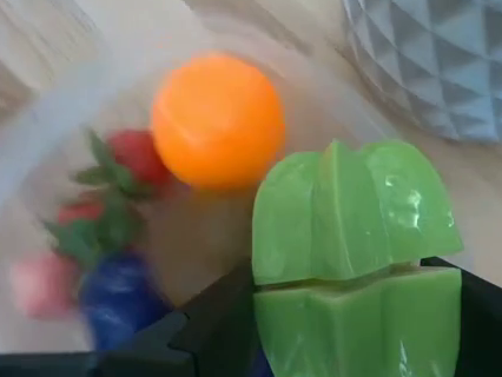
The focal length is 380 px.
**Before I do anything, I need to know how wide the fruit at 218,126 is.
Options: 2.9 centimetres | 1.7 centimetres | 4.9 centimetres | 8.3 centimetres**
4.9 centimetres

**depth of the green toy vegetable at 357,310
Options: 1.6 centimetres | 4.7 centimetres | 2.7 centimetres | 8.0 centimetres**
8.0 centimetres

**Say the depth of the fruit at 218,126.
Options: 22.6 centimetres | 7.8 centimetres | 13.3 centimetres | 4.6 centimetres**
13.3 centimetres

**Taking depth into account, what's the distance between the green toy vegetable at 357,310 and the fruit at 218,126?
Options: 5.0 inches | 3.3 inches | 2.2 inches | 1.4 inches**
3.3 inches

